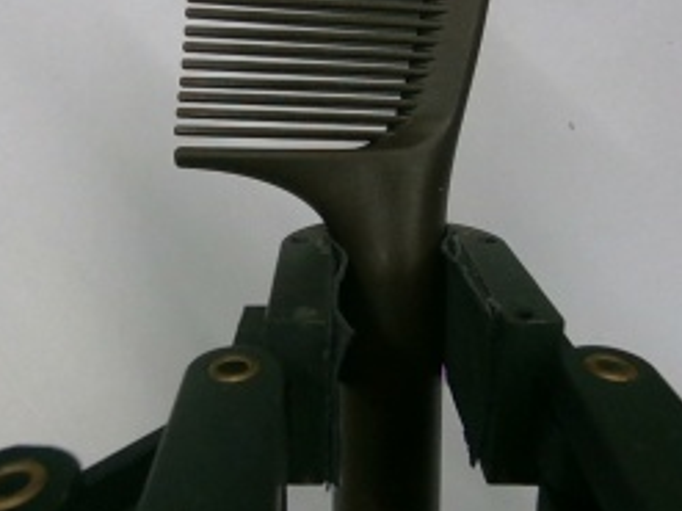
The distance between the lens and the comb near x=363, y=62 is 0.094 meters.
In the real scene, the comb near x=363, y=62 and the surface at x=249, y=390 are separated by 0.055 meters, point to point.
From the surface at x=680, y=136 to the surface at x=661, y=296 it is 0.064 meters.
The distance of the surface at x=111, y=142 from the surface at x=365, y=53 is about 0.127 meters.
The surface at x=661, y=296 lies at roughly 0.196 meters from the camera.
